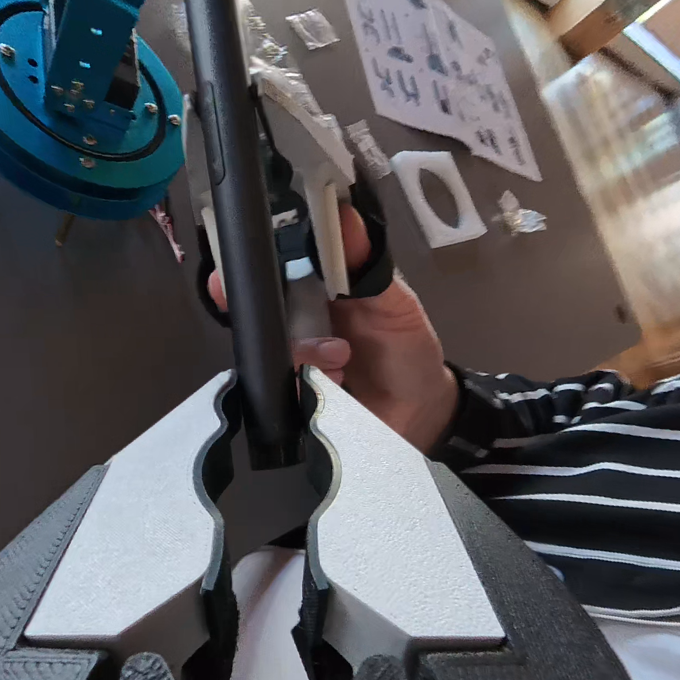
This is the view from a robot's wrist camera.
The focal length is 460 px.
[request] In the actual world, the blue round-based bracket assembly at (57, 104) is how far from the black screwdriver at (230, 199) in m? Number only.
[reply] 0.17
[request] how far away is the blue round-based bracket assembly at (57, 104) from the camera in this shot
(in m) Number only.
[reply] 0.23
[request] the black screwdriver at (230, 199) or the surface at (104, 19) nearer to camera
[reply] black screwdriver at (230, 199)
[request] Depth check: which is nearer the camera, the surface at (3, 107) or the surface at (143, 57)?
[reply] surface at (3, 107)
